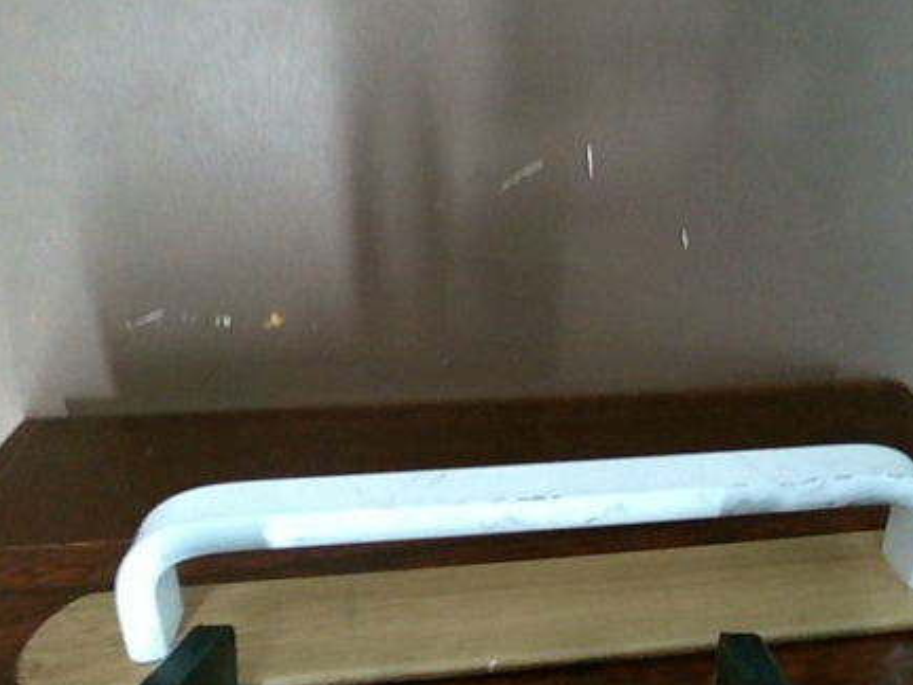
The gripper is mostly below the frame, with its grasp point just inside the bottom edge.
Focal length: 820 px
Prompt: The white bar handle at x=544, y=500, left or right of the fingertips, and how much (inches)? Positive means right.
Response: +0.5

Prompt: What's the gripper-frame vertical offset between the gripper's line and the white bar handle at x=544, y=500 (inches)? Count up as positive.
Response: +1.4

